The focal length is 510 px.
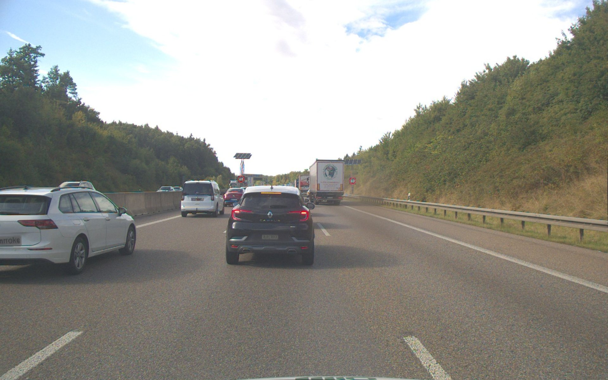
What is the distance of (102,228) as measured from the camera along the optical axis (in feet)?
32.0

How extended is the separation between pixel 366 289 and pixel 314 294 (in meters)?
0.83

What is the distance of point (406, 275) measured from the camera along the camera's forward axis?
9.24 m

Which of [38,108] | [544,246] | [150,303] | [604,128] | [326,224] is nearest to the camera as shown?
[150,303]

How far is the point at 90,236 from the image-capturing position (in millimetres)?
9231

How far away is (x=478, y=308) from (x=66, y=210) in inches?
257

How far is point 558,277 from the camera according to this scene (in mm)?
9102

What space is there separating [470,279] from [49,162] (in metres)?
66.1

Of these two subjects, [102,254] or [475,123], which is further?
[475,123]

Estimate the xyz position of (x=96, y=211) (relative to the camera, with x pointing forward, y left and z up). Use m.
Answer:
(9.70, 4.03, -0.45)

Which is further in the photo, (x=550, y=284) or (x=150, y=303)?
(x=550, y=284)

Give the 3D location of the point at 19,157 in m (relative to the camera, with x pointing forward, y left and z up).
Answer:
(56.97, 32.31, 3.16)

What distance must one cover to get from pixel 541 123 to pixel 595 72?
18.9 ft

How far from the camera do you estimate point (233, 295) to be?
7.38 metres

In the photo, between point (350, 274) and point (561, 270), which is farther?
point (561, 270)

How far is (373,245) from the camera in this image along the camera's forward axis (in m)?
14.2

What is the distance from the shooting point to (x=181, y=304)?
6.75m

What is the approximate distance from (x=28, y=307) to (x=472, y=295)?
641 centimetres

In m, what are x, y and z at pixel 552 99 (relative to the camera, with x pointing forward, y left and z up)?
(41.96, -19.94, 6.85)

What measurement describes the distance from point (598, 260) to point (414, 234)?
6.75 meters

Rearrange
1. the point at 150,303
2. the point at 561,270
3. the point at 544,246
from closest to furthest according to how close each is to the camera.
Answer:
the point at 150,303 → the point at 561,270 → the point at 544,246

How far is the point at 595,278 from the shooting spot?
909 cm

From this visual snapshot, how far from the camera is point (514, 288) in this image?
26.3 ft
